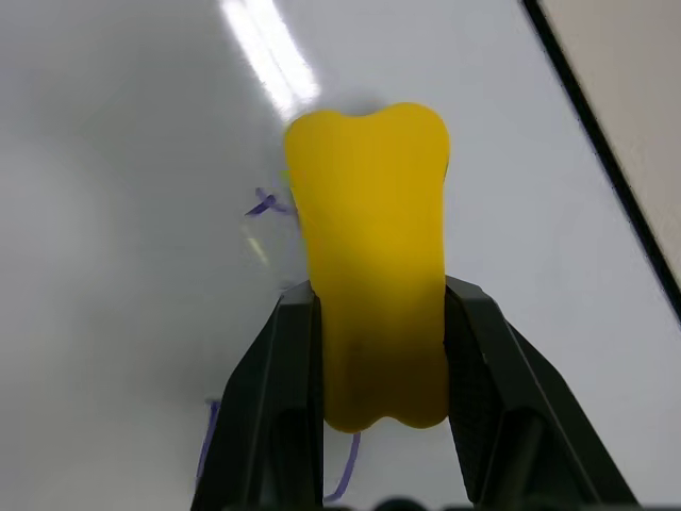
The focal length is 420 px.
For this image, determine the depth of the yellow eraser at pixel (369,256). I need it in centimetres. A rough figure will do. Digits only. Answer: 8
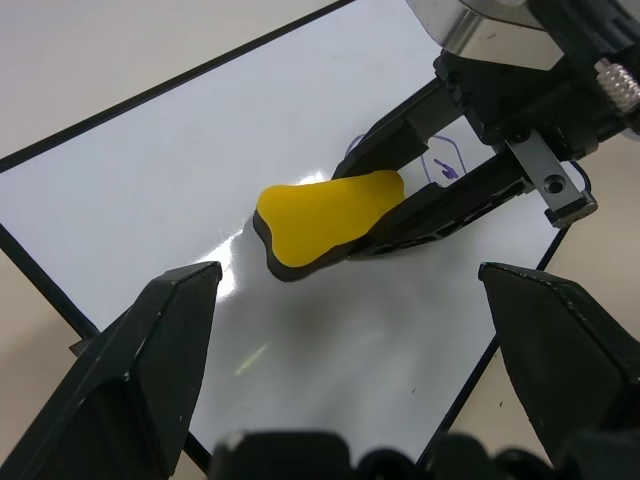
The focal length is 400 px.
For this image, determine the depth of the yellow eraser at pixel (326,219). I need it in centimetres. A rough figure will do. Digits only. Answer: 15
